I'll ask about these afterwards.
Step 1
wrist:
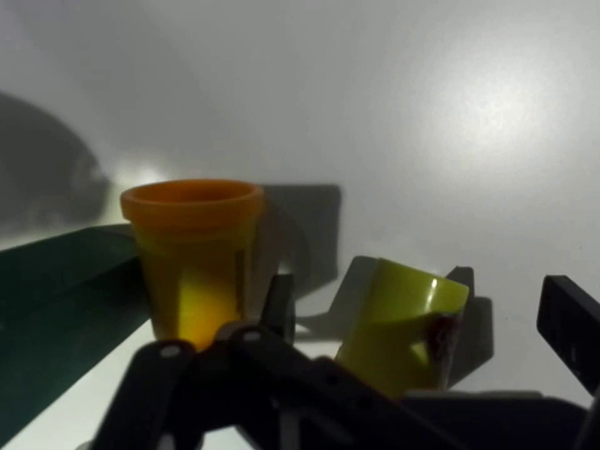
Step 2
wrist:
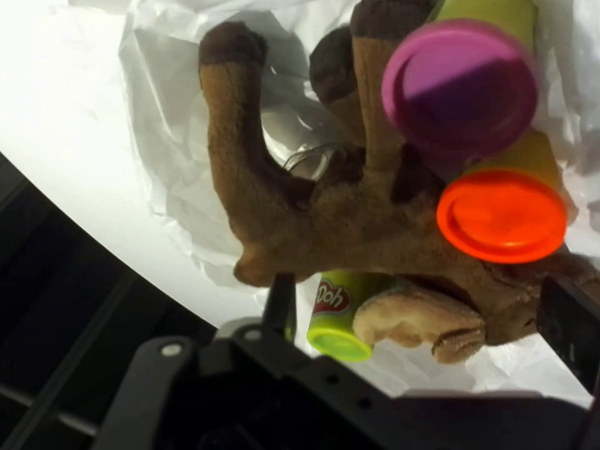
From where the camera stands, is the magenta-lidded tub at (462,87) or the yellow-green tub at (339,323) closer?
the magenta-lidded tub
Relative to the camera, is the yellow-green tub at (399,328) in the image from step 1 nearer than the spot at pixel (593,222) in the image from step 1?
yes
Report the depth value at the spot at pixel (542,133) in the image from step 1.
approx. 187 mm
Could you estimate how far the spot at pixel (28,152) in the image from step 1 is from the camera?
approx. 199 mm
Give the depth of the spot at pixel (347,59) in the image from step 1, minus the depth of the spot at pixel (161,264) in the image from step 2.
-388 mm
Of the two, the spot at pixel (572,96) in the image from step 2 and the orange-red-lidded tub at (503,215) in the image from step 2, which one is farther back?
the orange-red-lidded tub at (503,215) in the image from step 2
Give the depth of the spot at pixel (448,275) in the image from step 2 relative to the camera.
approx. 210 mm
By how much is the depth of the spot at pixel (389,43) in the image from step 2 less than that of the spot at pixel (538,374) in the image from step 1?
28 mm
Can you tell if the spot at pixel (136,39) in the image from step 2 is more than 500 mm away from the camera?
no
